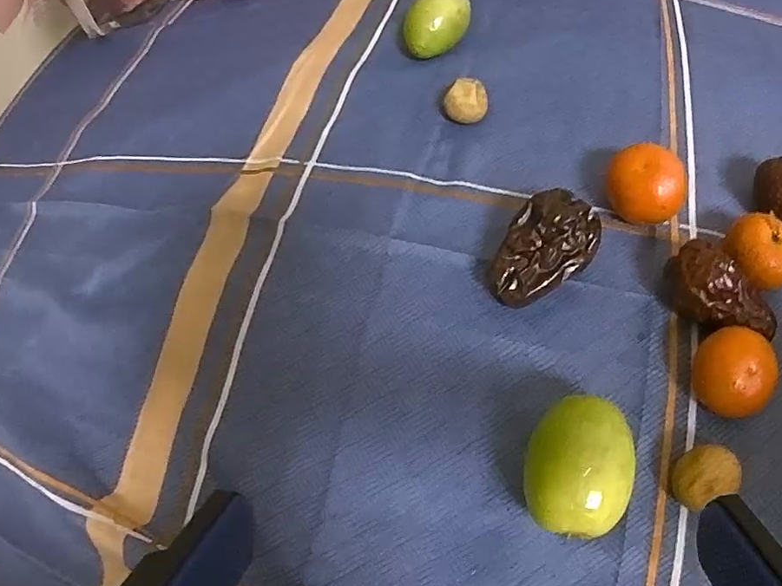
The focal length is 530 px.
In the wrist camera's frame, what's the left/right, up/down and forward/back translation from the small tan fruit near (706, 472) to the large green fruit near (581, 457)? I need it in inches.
1.9in left / 0.4in up / 0.3in back
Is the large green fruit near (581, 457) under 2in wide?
yes
